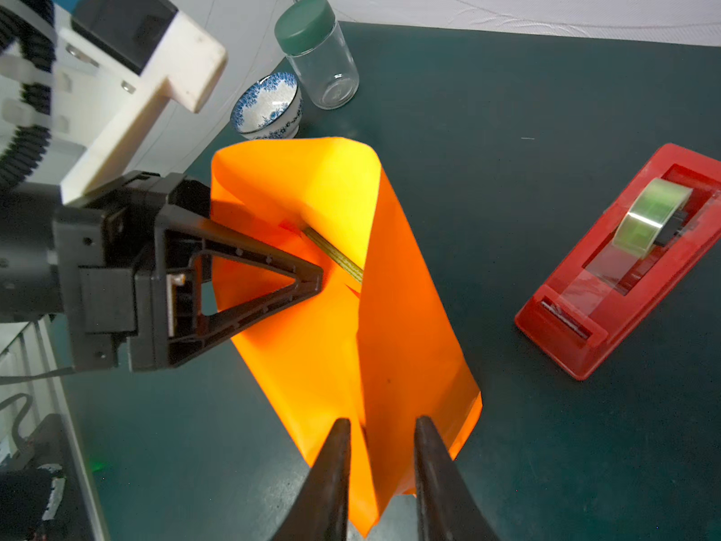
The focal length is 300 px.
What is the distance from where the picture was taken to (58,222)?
0.395 ft

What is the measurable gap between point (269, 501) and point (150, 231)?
0.798ft

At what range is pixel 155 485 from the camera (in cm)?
33.0

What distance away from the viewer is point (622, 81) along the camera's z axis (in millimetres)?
297

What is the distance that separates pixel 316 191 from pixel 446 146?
0.864 ft

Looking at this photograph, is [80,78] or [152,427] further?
[152,427]

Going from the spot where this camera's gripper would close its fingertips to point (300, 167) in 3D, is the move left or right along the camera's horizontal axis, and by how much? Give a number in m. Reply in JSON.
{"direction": "left", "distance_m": 0.033}

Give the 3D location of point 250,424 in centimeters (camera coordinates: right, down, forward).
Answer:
(-10.8, 14.2, 31.3)

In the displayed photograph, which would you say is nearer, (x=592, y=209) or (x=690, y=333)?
(x=690, y=333)

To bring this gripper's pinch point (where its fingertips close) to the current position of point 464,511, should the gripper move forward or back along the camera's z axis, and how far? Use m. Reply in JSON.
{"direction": "back", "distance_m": 0.039}

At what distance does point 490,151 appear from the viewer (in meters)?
0.329

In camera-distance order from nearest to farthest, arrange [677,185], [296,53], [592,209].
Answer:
[677,185] < [592,209] < [296,53]

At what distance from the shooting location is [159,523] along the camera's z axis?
311 millimetres

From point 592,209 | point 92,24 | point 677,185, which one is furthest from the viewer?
point 592,209

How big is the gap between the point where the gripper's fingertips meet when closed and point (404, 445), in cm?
2.1

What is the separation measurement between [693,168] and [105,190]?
33.1 centimetres

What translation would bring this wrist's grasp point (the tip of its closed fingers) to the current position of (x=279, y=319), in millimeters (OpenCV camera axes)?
(-52, -21, 88)

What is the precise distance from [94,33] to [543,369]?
31.0cm

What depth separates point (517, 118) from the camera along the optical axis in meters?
0.332

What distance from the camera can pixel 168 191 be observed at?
145 mm

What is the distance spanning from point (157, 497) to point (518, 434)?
0.348 metres

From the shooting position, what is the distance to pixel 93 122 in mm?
141

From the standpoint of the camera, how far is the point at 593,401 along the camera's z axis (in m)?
0.209

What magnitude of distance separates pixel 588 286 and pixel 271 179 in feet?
0.647

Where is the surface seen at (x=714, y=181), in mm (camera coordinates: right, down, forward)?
(222, -52, 174)

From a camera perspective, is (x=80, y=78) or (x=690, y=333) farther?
(x=690, y=333)

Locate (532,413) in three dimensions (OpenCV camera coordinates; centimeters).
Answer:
(12.8, 10.0, 22.1)
